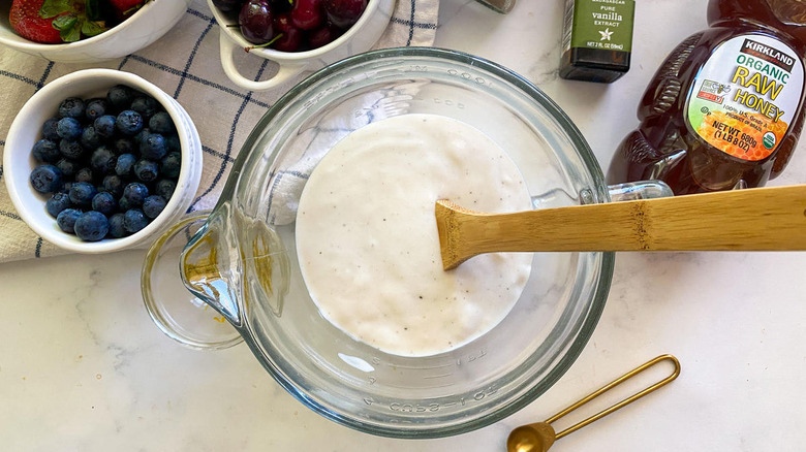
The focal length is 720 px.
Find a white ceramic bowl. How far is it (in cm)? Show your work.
Location: (28, 163)
Edge pixels: (3, 155), (199, 163)
Apparent span = √((199 − 3)² + (163 − 155)²) = 196 px
Real span ≈ 10.7 cm
Depth = focal length × real span / apparent span = 720 × 10.7 / 196 = 39.3 cm
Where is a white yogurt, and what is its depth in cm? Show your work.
Location: (402, 236)
Edge pixels: (406, 354), (410, 115)
Apparent span = √((410 − 406)² + (354 − 115)²) = 239 px
Real span ≈ 12.7 cm
Depth = focal length × real span / apparent span = 720 × 12.7 / 239 = 38.3 cm
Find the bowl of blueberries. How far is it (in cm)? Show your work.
Location: (102, 160)
Edge pixels: (5, 168), (199, 154)
Apparent span = √((199 − 5)² + (168 − 154)²) = 195 px
Real span ≈ 10.7 cm
Depth = focal length × real span / apparent span = 720 × 10.7 / 195 = 39.5 cm
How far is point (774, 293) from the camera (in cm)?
44.9
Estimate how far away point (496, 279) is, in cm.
38.6
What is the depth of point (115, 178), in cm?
39.8
